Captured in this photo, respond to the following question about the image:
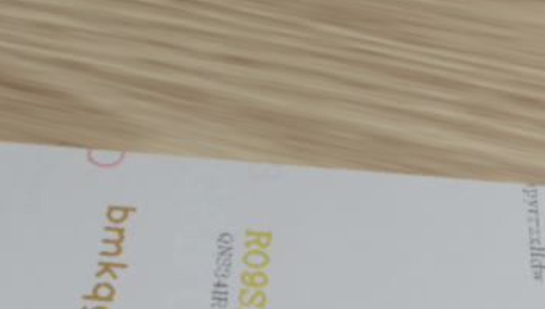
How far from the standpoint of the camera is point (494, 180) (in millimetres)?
229

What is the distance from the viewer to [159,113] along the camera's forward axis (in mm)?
236

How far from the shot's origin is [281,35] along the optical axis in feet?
0.820

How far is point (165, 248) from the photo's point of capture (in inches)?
8.51

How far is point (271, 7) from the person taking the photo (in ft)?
0.835

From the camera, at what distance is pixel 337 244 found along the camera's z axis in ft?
0.717

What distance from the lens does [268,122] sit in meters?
0.236
